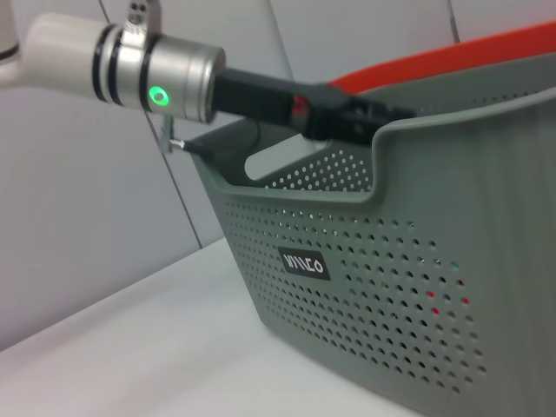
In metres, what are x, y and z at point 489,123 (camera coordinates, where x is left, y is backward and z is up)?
(-0.081, -0.209, 0.034)

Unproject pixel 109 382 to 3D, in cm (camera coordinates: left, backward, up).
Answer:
(17.2, -52.5, -17.0)

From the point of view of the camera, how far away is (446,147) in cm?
22.6

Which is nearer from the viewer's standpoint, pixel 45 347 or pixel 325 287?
pixel 325 287

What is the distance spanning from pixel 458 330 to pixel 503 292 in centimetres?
4.2

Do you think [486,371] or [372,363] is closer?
[486,371]

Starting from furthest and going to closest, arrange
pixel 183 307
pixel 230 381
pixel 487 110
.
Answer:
pixel 183 307, pixel 230 381, pixel 487 110

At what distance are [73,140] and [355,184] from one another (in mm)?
402

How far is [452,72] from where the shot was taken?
1.631ft

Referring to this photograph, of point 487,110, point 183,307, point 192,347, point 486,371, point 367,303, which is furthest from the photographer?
point 183,307

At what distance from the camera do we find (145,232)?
795mm

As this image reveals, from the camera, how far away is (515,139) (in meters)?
0.209

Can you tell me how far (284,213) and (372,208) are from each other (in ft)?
0.303

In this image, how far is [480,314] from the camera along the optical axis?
0.857 ft

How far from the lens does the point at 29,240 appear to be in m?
0.724

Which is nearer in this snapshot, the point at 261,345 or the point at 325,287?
the point at 325,287

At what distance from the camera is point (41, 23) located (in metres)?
0.366

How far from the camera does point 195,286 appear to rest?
690mm

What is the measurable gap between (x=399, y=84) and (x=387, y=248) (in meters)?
0.308

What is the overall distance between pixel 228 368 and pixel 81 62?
0.282m

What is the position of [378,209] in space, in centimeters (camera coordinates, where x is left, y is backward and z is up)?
(-5.0, -27.8, 0.0)

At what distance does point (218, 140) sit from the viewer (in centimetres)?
50.7

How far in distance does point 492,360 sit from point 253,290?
0.824 ft
